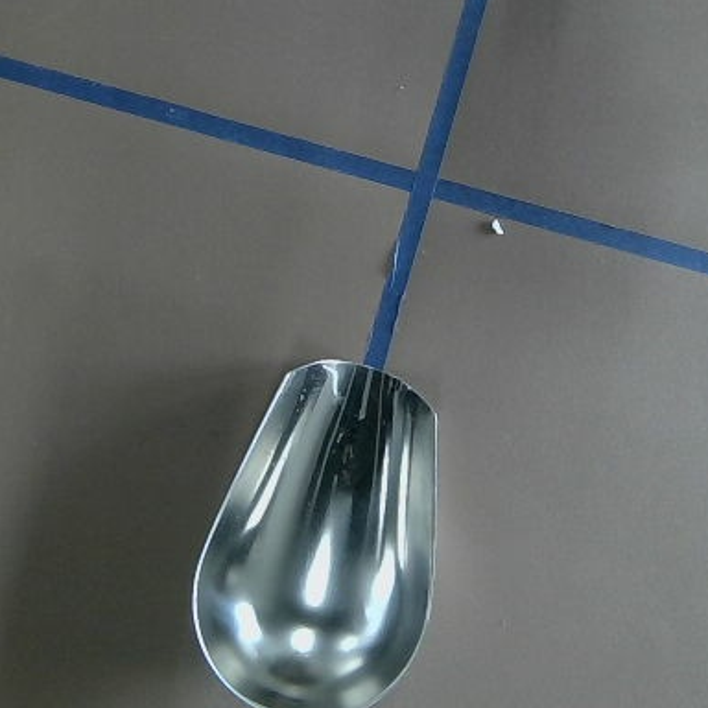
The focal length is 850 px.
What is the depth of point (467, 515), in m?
0.395
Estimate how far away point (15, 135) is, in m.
0.399
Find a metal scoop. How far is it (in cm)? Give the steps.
Pixel: (312, 581)
Edge pixels: (198, 564), (432, 564)
Span in pixels = 432 - 198 = 234 px
Actual span ~ 10.0 cm
Depth = focal length * actual span / span in pixels = 850 * 10.0 / 234 = 36.3 cm
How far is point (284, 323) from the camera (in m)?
0.397
